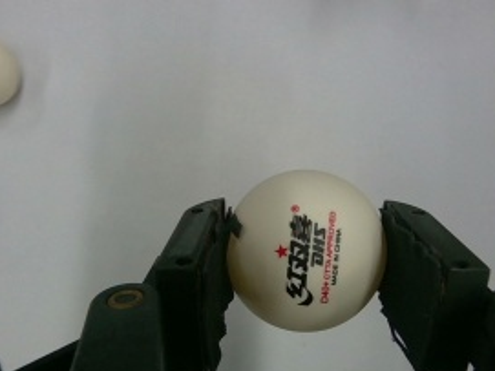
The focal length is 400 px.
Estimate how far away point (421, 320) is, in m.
0.077
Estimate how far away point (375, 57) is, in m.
0.238
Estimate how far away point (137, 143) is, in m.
0.237
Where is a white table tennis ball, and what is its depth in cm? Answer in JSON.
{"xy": [305, 256], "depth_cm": 7.9}
